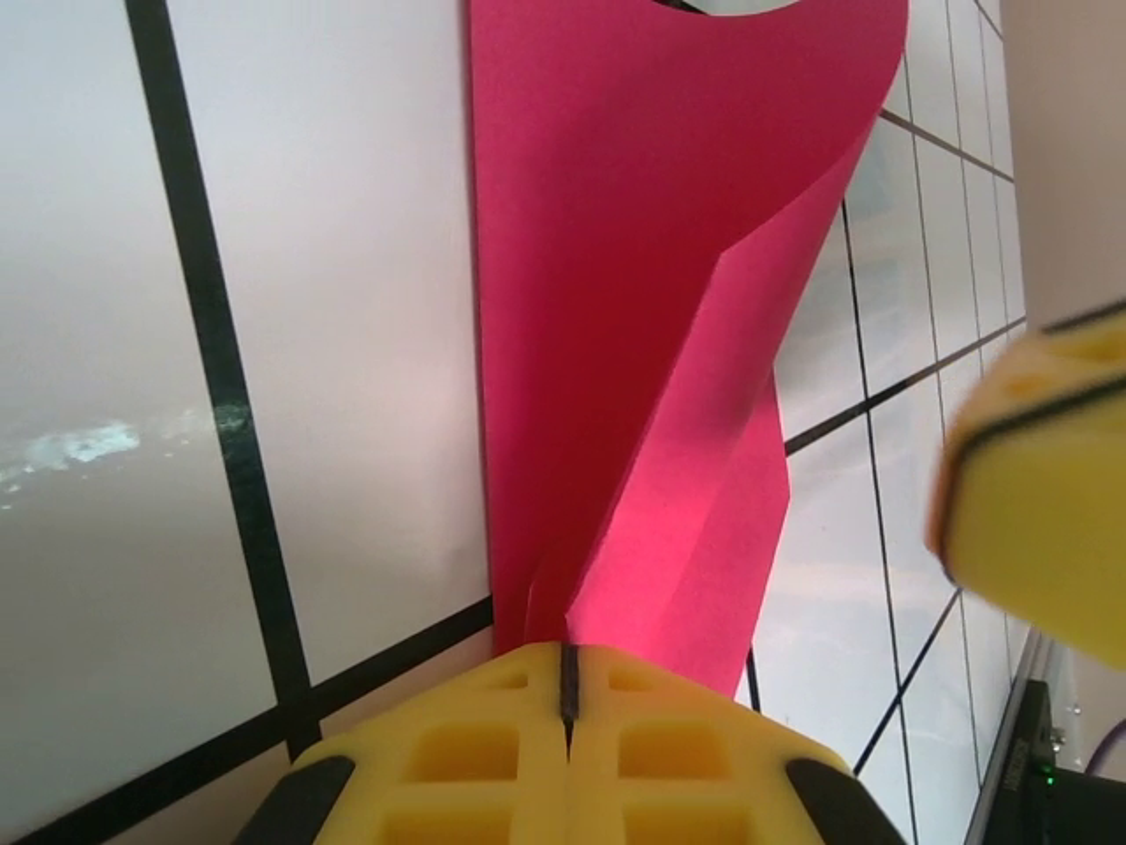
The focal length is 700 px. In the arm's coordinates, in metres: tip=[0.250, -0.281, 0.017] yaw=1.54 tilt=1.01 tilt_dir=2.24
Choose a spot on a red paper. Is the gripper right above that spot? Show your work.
Red paper: pixel (665, 154)
Where the gripper would land: (516, 669)
Gap right in the image ≈ 0.020 m
Gap up in the image ≈ 0.081 m
Image right, in the arm's axes = (cos(yaw), sin(yaw)) = (cos(1.54), sin(1.54)) = (0.031, 1.000)
Image up, in the arm's axes = (-sin(yaw), cos(yaw)) = (-1.000, 0.031)
Move = gap right · image right + gap up · image up = 0.020 · (0.031, 1.000) + 0.081 · (-1.000, 0.031) = (-0.080, 0.023) m
Target = tip + move = (0.250, -0.281) + (-0.080, 0.023) = (0.170, -0.258) m
Length of the move = √((-0.080)² + 0.023²) = 0.083 m
Lined up (within 0.02 m)? 0.083 ≥ 0.02, so no
